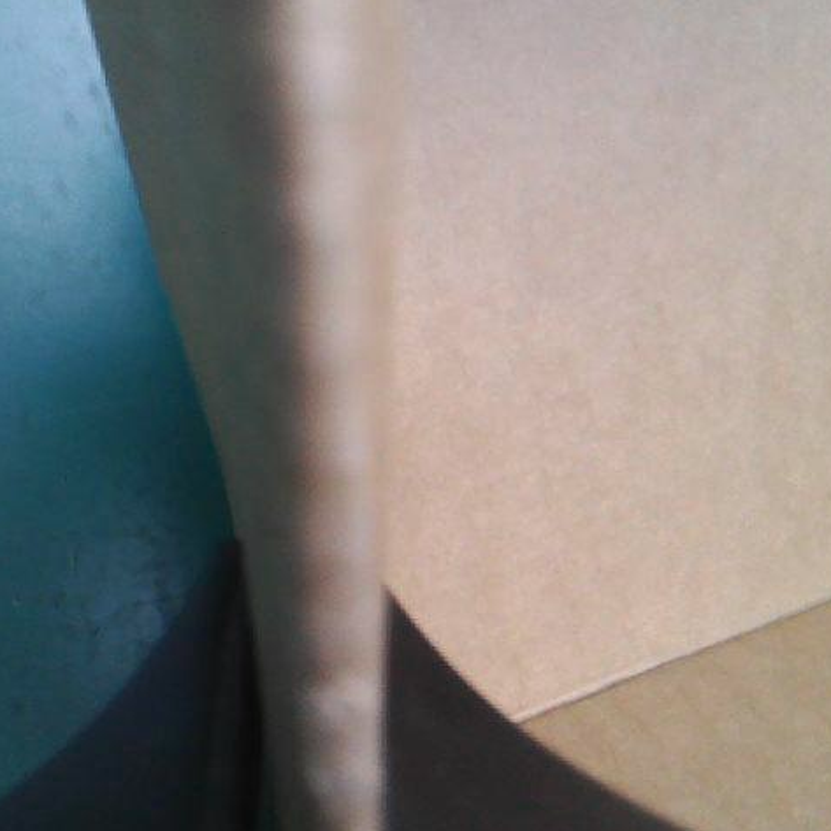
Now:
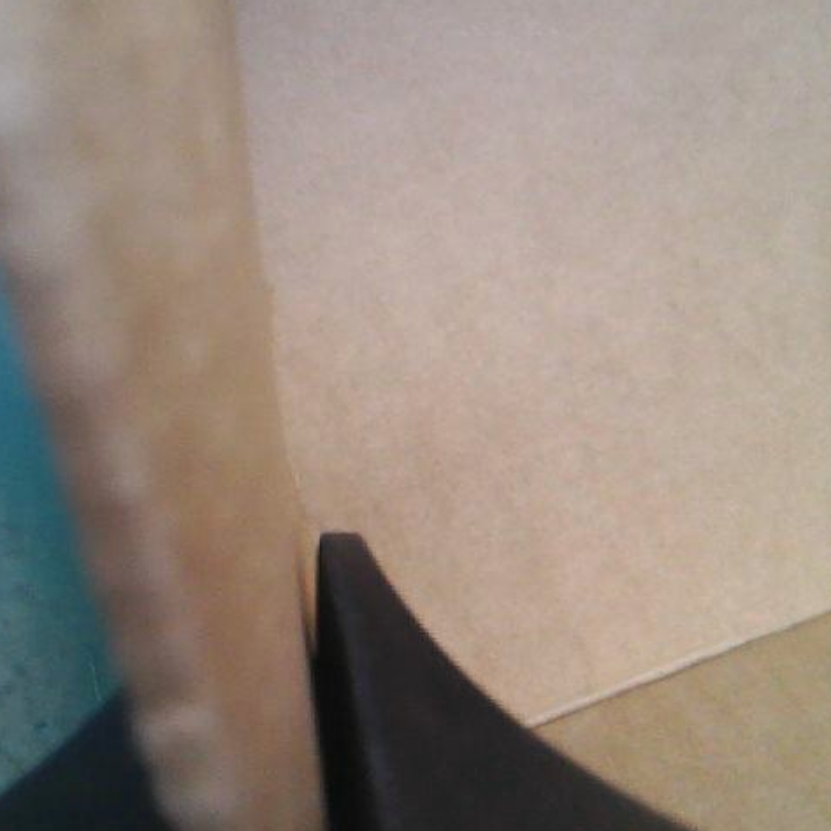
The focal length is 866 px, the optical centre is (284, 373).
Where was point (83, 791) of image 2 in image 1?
on the gripper
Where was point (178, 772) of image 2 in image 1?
on the gripper
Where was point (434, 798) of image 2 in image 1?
on the gripper
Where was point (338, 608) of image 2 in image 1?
on the gripper
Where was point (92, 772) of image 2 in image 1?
on the gripper
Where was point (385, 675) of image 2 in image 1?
on the gripper
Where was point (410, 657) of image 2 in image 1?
on the gripper
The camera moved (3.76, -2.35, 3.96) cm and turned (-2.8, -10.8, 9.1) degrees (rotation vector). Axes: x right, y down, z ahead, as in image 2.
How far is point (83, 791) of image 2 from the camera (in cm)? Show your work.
Match in image 1: it moves with the camera, so can't triangulate
Depth ≈ 6.4 cm
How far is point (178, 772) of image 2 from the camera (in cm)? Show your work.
Match in image 1: it moves with the camera, so can't triangulate
Depth ≈ 6.8 cm
